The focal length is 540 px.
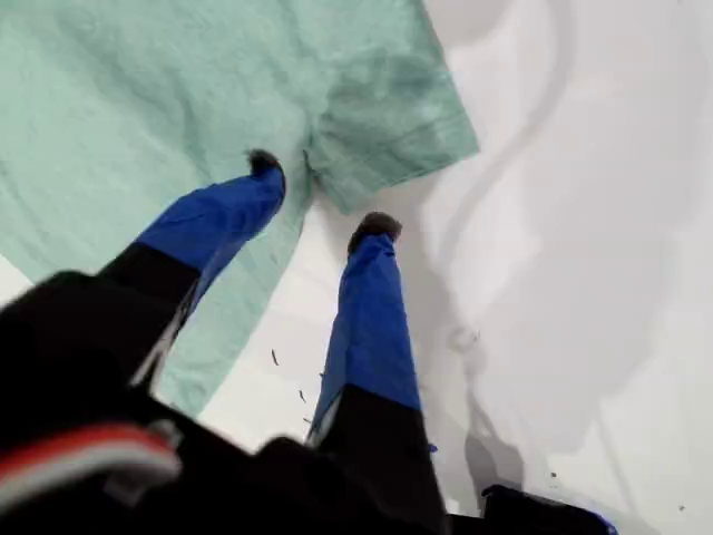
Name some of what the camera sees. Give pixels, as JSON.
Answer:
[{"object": "tshirt", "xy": [146, 90]}]

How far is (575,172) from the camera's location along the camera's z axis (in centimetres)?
24.9

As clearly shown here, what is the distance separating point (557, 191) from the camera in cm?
25.4

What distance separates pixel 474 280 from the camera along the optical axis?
0.934ft
